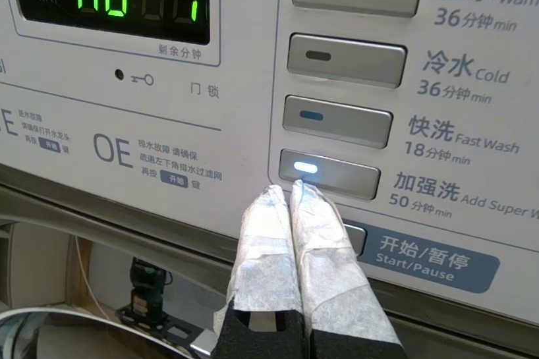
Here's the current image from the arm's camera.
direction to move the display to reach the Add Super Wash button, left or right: right
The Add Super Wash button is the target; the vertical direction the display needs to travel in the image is down.
